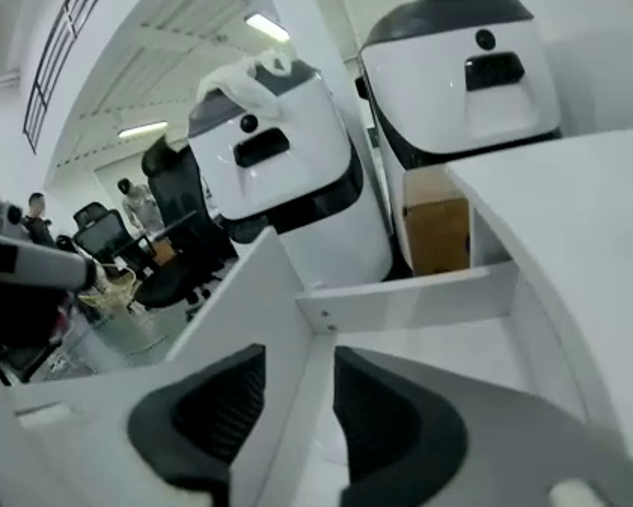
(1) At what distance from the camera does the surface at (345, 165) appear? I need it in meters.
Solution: Estimated at 0.68 meters.
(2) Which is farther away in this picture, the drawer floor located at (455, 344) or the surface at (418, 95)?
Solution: My answer is the surface at (418, 95).
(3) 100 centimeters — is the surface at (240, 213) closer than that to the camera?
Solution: Yes
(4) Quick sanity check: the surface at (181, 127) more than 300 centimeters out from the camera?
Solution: Yes
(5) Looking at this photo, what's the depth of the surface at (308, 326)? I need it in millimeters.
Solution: Looks like 350 millimeters.
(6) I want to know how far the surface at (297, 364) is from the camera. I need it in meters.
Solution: 0.30 meters.
